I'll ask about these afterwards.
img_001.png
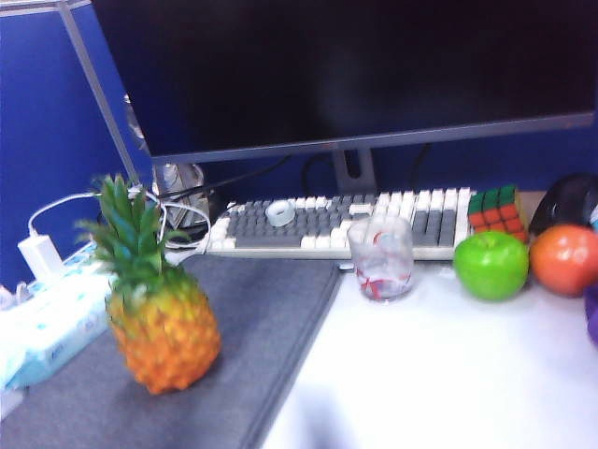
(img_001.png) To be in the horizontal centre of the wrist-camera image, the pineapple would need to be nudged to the right.
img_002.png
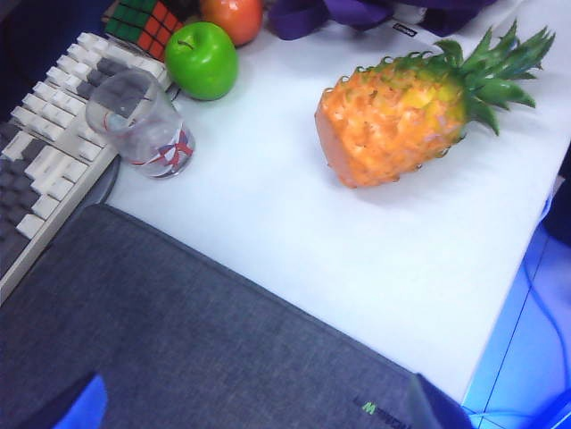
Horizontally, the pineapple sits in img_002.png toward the right.
